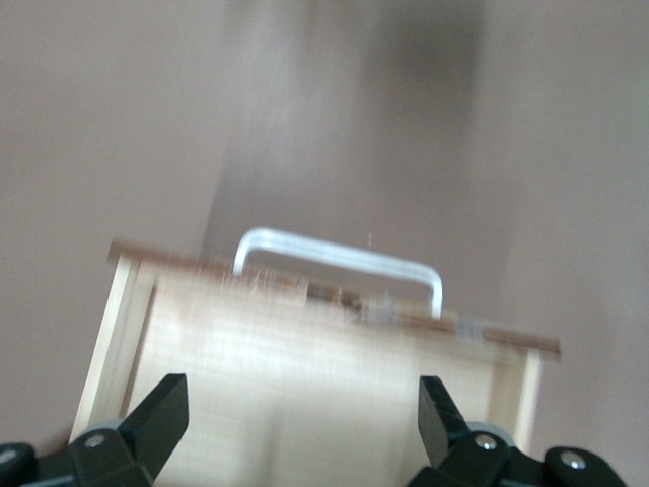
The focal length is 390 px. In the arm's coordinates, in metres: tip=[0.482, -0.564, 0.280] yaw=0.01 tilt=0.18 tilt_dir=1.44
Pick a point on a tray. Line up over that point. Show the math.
Tray: at (304, 354)
Going straight down, the gripper lands at: (310, 342)
Error right in the picture: about -0.005 m
Error up in the picture: about -0.010 m
Picture right, in the arm's axes = (cos(yaw), sin(yaw)) = (cos(0.01), sin(0.01)) = (1.000, 0.010)
Picture up, in the arm's axes = (-sin(yaw), cos(yaw)) = (-0.010, 1.000)
Move = error right * picture right + error up * picture up = -0.005 * (1.000, 0.010) + (-0.010) * (-0.010, 1.000) = (-0.005, -0.010) m
Goal = tip + move = (0.482, -0.564) + (-0.005, -0.010) = (0.477, -0.574) m
Length of the move = sqrt((-0.005)^2 + (-0.010)^2) = 0.011 m
Lined up before the move (within 0.02 m)? 0.011 < 0.02, so yes
